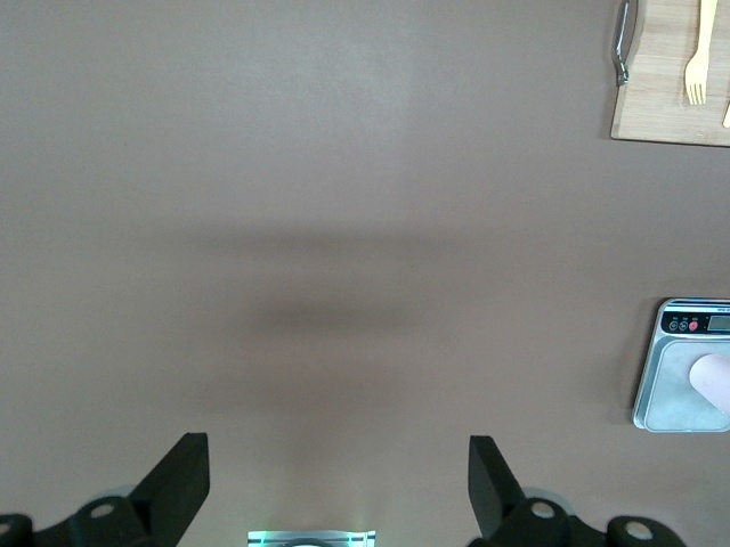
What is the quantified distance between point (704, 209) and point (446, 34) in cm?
40.7

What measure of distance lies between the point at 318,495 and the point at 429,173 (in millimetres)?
485

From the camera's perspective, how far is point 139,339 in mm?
560

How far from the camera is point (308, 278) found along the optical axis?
0.557m

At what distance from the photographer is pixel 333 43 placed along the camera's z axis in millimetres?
484

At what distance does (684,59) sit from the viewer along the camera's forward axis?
51.8 centimetres

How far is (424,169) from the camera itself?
1.742ft

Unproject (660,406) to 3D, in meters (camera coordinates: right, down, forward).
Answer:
(0.412, 0.180, 0.617)

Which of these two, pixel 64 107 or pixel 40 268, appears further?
pixel 40 268

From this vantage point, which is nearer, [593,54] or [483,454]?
[483,454]

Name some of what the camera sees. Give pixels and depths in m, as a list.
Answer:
- scale (673, 393): 0.613 m

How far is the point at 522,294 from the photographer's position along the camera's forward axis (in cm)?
58.8

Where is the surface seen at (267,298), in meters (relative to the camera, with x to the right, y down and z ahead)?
(-0.128, 0.025, 0.559)

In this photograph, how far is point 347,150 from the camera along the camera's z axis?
1.697 feet

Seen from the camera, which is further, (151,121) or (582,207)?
(582,207)

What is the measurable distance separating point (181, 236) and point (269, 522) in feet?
1.451

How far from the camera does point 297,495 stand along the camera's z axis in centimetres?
64.7

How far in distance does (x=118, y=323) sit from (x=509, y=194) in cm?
51.5
